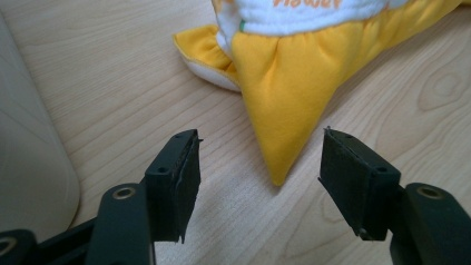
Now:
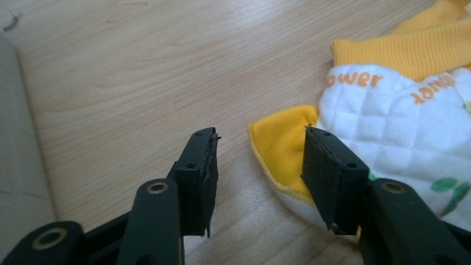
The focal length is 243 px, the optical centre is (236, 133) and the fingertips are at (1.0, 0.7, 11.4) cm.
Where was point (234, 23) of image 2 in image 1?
out of view
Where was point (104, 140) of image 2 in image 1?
[76, 58]
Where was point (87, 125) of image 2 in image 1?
[61, 51]
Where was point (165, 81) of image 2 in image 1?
[120, 24]
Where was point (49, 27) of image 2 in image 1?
out of view
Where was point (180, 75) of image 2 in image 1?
[131, 19]
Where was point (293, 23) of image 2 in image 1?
out of view
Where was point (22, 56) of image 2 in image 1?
[4, 12]
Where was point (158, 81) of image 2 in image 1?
[115, 24]
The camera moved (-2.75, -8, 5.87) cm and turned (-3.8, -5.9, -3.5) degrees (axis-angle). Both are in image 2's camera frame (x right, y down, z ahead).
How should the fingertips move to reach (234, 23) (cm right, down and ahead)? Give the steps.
Match in image 1: out of view, so can't triangulate
Estimated depth ~ 16.1 cm
Right of the camera = (x - centre x) * depth / focal length = (234 - 236) * 16.1 / 243 = -0.1 cm
Down from the camera = (y - centre y) * depth / focal length = (23 - 133) * 16.1 / 243 = -7.3 cm
From the fingertips = (right, down, depth) - fingertips = (-0.1, -7.3, 16.1) - (1.0, 0.7, 11.4) = (-1.1, -8.0, 4.7) cm
Between the fingers? no
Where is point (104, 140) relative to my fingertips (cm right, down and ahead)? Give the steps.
Match in image 1: (76, 58)
Lens distortion: small
Without the rotation = (76, 58) rotated by (3.8, 5.9, 3.5) degrees = (112, 36)
Shift in y = 36 - 140 = -104 px
Pixels from centre = 36 - 133 = -97 px
Depth = (focal length * move down - pixels from centre * move ahead) / shift = (243 * (-8) - (-97) * 5.87) / (-104) = (-1944 - (-569.39)) / (-104) = -1374.61 / (-104) = 13.2 cm
Right of the camera = (x - centre x) * depth / focal length = (104 - 236) * 13.2 / 243 = -7.2 cm
Down from the camera = (y - centre y) * depth / focal length = (140 - 133) * 13.2 / 243 = 0.4 cm
From the fingertips = (right, down, depth) - fingertips = (-7.2, 0.4, 13.2) - (1.0, 0.7, 11.4) = (-8.2, -0.3, 1.8) cm
Between the fingers? no
